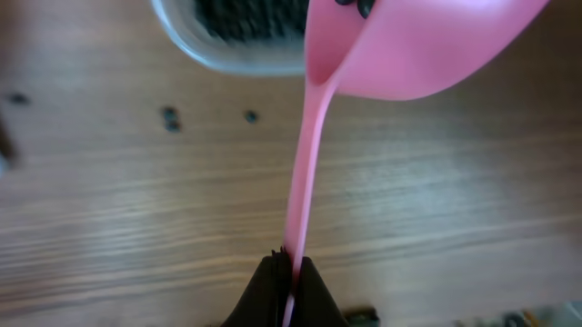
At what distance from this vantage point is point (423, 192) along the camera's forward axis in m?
0.31

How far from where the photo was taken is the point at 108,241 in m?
0.30

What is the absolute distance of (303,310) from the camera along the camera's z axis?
61 millimetres

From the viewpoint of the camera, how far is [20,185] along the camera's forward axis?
26.1 cm

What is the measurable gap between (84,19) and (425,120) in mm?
291

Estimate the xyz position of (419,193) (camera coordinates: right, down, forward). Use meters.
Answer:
(0.140, 0.032, 0.312)

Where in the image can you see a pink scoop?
[418,44]

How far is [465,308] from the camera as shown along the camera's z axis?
40.8 cm

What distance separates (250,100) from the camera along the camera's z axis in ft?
0.82

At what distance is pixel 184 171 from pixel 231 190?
47 millimetres

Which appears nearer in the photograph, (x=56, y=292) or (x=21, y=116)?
(x=21, y=116)

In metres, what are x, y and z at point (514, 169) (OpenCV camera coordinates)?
(0.242, 0.007, 0.312)

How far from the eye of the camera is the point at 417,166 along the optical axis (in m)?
0.30

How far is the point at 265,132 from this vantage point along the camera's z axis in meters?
0.26

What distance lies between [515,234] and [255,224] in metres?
0.32

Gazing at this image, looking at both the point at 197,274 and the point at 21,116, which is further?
the point at 197,274

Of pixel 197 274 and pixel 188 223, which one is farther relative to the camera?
pixel 197 274

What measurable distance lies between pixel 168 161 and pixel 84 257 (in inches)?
5.84
